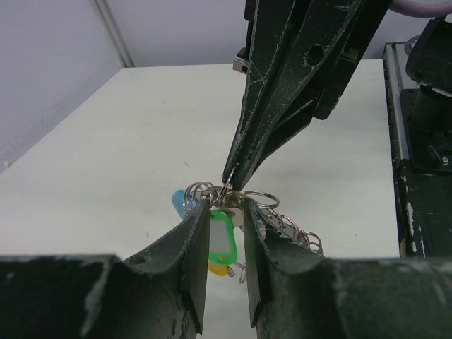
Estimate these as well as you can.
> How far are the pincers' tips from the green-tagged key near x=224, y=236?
About 0.034m
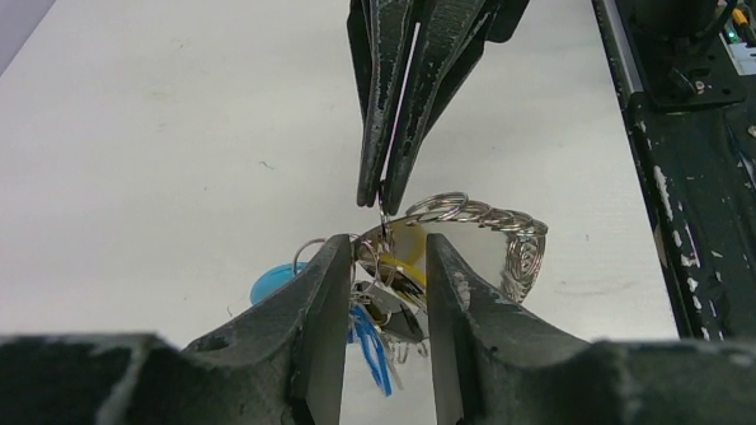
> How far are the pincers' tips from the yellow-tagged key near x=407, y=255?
About 0.016m
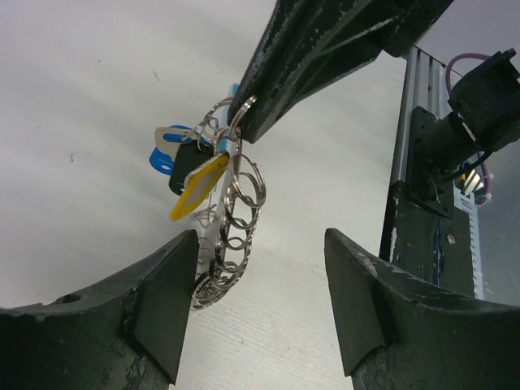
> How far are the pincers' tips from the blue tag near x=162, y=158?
About 0.070m
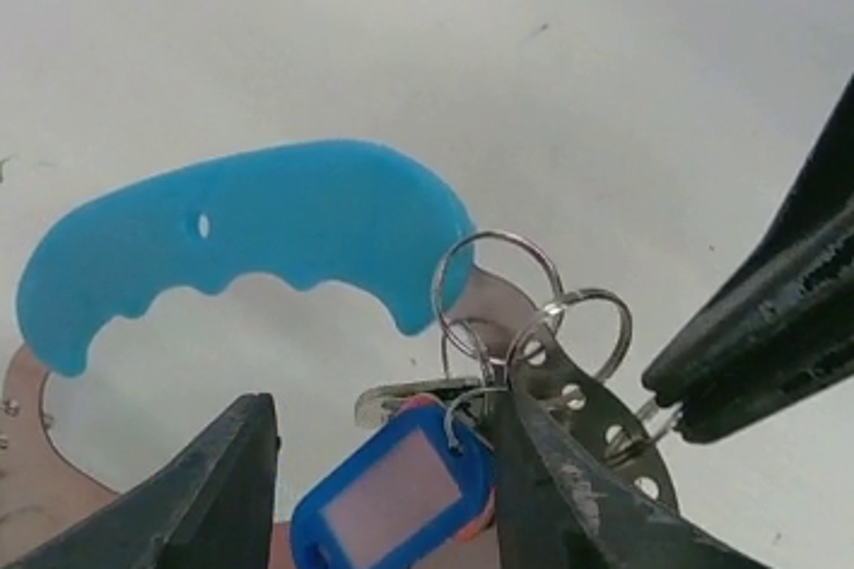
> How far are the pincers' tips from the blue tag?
About 0.020m
